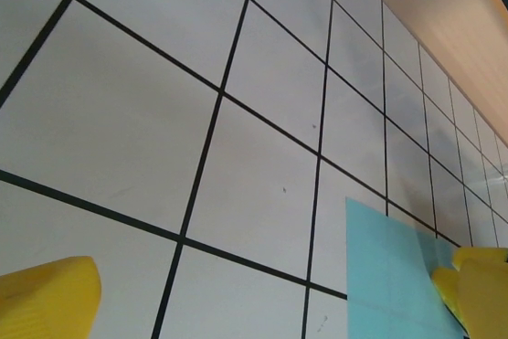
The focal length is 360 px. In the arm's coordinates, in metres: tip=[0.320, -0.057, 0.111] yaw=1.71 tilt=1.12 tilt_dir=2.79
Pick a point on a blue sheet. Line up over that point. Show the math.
Blue sheet: pixel (399, 320)
Where the gripper would land: (116, 293)
Error right in the image: about 0.240 m
Error up in the image: about -0.009 m
Image right, in the arm's axes = (cos(yaw), sin(yaw)) = (cos(1.71), sin(1.71)) = (-0.139, 0.990)
Image up, in the arm's axes = (-sin(yaw), cos(yaw)) = (-0.990, -0.139)
Move = error right * image right + error up * image up = 0.240 * (-0.139, 0.990) + (-0.009) * (-0.990, -0.139) = (-0.024, 0.239) m
Goal = tip + move = (0.320, -0.057) + (-0.024, 0.239) = (0.296, 0.182) m
Length of the move = sqrt((-0.024)^2 + 0.239^2) = 0.240 m
Lined up to begin with (within 0.02 m)? 0.240 >= 0.02, so no
